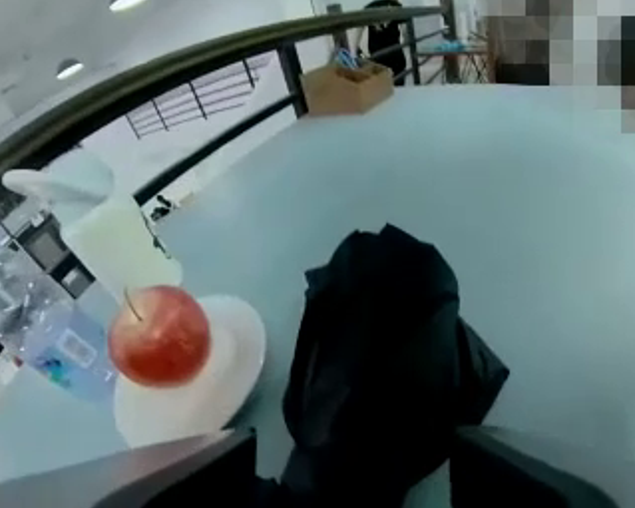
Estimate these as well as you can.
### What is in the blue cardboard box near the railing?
The box is brown, not blue

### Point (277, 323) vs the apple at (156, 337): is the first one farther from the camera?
yep

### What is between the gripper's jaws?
A black fabric item

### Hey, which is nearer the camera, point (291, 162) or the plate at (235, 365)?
the plate at (235, 365)

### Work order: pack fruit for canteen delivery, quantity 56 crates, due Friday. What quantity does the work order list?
56 crates

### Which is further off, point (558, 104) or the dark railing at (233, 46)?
the dark railing at (233, 46)

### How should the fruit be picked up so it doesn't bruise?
Grip it gently around its sides

